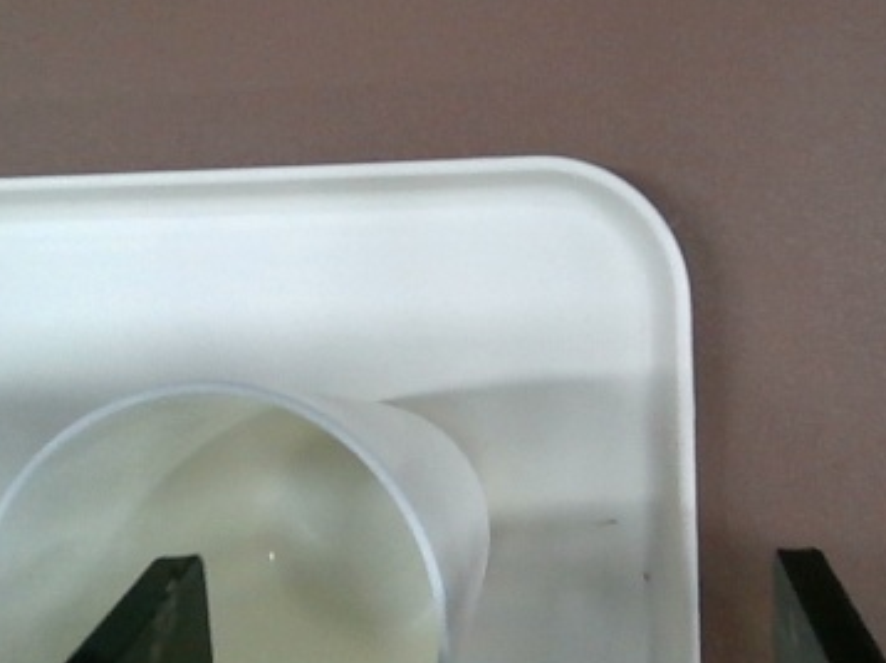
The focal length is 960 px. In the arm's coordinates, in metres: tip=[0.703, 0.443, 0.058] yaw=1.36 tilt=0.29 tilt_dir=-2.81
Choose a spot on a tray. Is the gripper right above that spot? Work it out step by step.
Tray: pixel (506, 295)
Where the gripper would land: (538, 514)
Offset right in the image ≈ -0.005 m
Offset up in the image ≈ 0.049 m
Image right, in the arm's axes = (cos(yaw), sin(yaw)) = (cos(1.36), sin(1.36)) = (0.209, 0.978)
Image up, in the arm's axes = (-sin(yaw), cos(yaw)) = (-0.978, 0.209)
Move = offset right × image right + offset up × image up = -0.005 × (0.209, 0.978) + 0.049 × (-0.978, 0.209) = (-0.049, 0.005) m
New position = tip + move = (0.703, 0.443) + (-0.049, 0.005) = (0.654, 0.448) m
Distance to move = √((-0.049)² + 0.005²) = 0.049 m
Lined up (within 0.02 m)? 0.049 ≥ 0.02, so no
